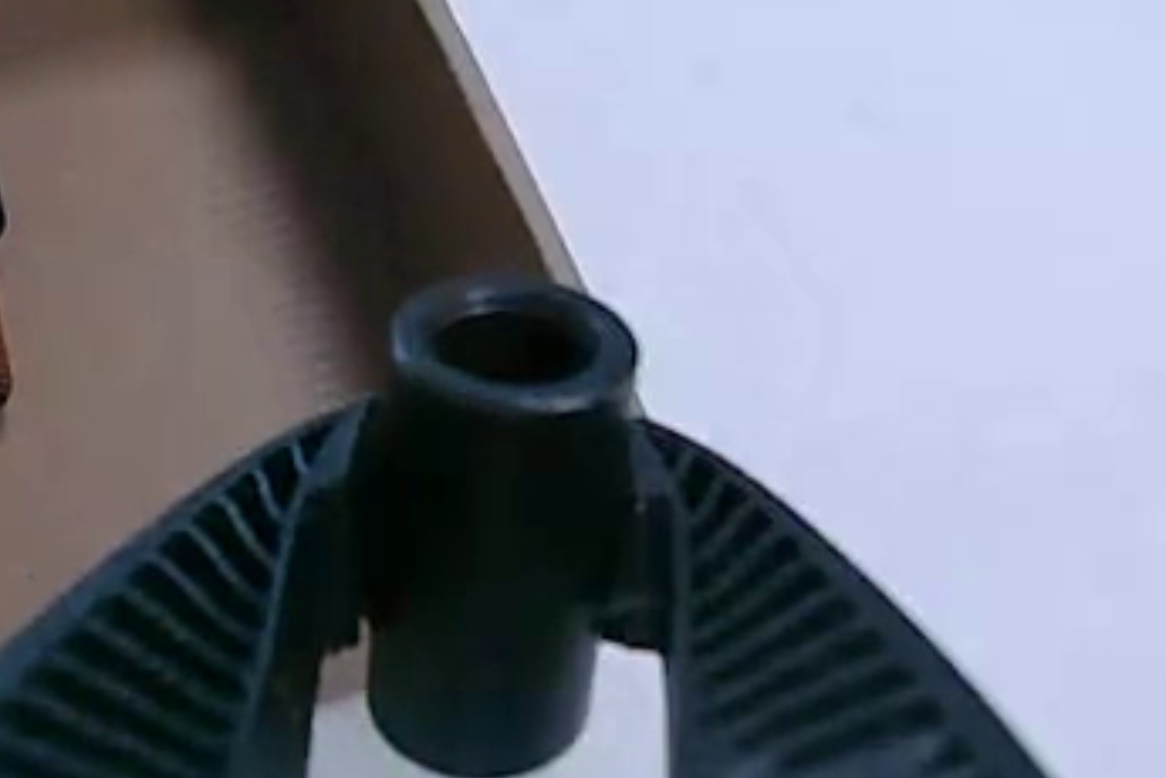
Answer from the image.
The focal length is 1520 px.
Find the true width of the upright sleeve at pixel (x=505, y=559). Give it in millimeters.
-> 22 millimeters
